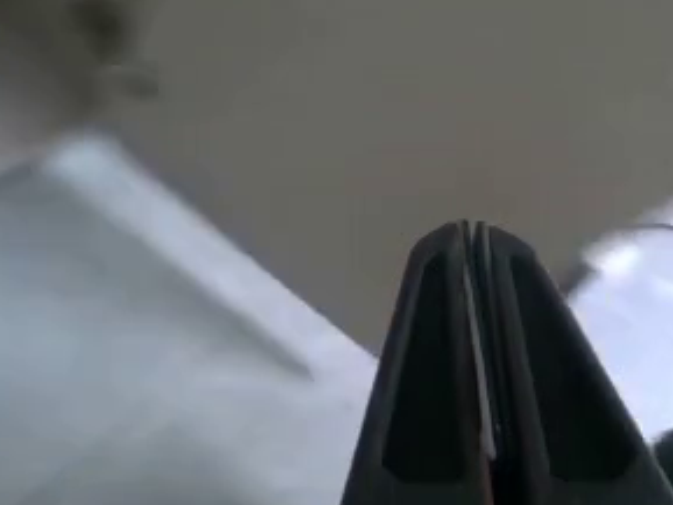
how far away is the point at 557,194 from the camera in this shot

Looks like 52.8 centimetres.

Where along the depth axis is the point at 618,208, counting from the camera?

It's 51.3 centimetres away.

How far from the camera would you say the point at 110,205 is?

Roughly 84.6 centimetres from the viewpoint.

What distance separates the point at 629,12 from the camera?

I'd say 42.1 centimetres.

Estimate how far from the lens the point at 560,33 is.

Roughly 44.8 centimetres.

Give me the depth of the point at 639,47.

Around 43.2 centimetres.

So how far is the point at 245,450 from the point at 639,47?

Best guess: 56.4 centimetres.

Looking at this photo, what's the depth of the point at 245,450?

Depth: 80.4 centimetres.

